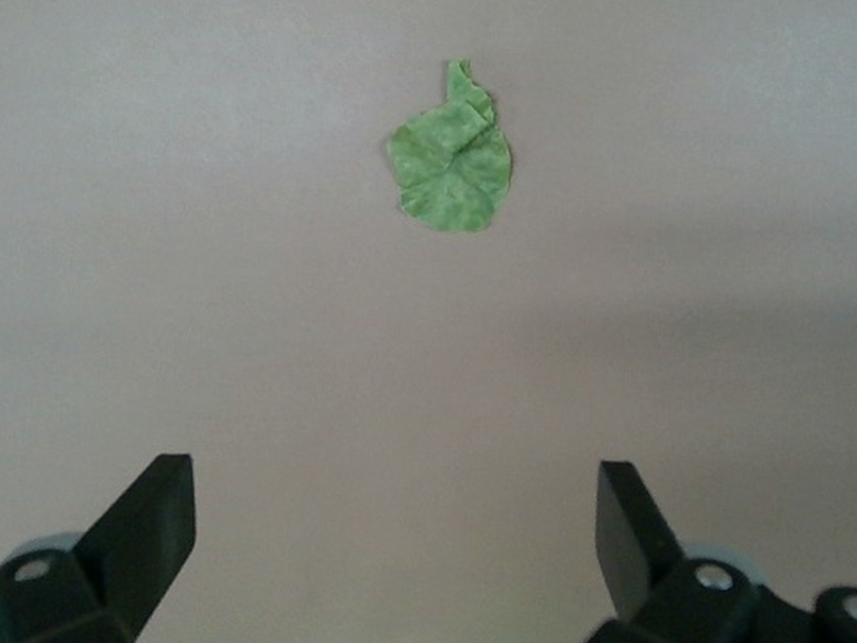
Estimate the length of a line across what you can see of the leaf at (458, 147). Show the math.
Real size: about 10.0 cm
Endpoints: (393, 163), (504, 136)
Size in pixels = sqrt((504 - 393)^2 + (163 - 136)^2) = 114 px
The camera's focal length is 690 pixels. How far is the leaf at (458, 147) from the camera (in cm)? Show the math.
Depth = focal length * real size / size in pixels = 690 * 10.0 / 114 = 60.5 cm
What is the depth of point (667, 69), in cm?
58.7
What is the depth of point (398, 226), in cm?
60.9
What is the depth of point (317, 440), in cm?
63.5
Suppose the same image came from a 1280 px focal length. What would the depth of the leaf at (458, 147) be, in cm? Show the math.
Depth = focal length * real size / size in pixels = 1280 * 10.0 / 114 = 112.3 cm
